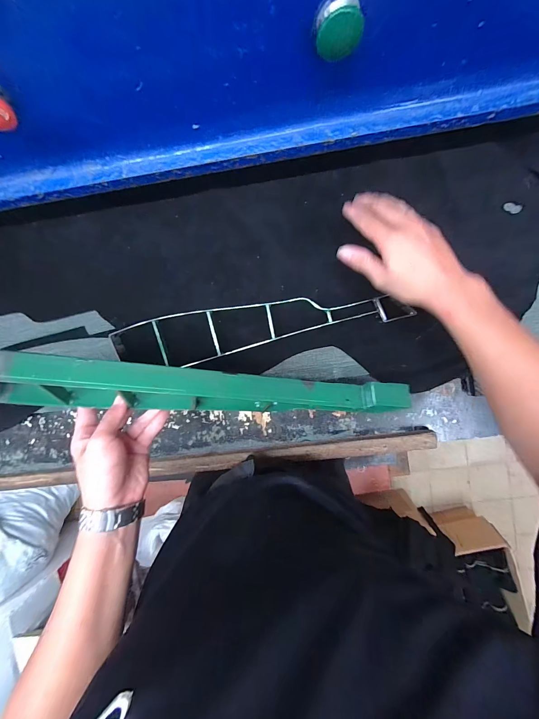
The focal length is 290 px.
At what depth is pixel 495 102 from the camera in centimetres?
34.8

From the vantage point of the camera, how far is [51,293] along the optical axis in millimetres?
507

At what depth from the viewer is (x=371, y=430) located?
0.526 meters

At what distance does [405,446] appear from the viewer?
1.642ft

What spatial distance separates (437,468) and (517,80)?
1556 millimetres

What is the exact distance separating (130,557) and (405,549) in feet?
3.981

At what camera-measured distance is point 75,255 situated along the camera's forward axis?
495 mm

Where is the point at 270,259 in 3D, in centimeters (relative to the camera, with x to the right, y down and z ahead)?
(0.2, -16.5, 47.9)

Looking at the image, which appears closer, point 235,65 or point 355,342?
point 235,65

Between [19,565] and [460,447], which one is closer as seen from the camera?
[19,565]

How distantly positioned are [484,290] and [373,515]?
1.253m

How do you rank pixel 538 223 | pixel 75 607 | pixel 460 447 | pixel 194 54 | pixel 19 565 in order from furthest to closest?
1. pixel 460 447
2. pixel 19 565
3. pixel 538 223
4. pixel 75 607
5. pixel 194 54

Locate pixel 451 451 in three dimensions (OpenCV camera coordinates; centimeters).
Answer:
(93.8, 47.1, 149.4)

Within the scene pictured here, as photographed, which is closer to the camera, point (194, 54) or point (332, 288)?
point (194, 54)

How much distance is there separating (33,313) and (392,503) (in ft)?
4.805

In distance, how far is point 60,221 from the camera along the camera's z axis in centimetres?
49.2

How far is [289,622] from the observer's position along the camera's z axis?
196mm

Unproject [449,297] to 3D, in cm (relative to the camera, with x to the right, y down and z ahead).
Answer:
(19.7, -6.8, 31.9)

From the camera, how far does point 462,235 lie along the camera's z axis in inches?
18.53

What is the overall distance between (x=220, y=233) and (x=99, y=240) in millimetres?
207

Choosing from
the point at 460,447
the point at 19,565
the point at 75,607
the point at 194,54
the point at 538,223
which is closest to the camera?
the point at 194,54

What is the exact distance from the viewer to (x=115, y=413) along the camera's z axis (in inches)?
13.60

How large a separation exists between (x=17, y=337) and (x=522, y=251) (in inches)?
33.65
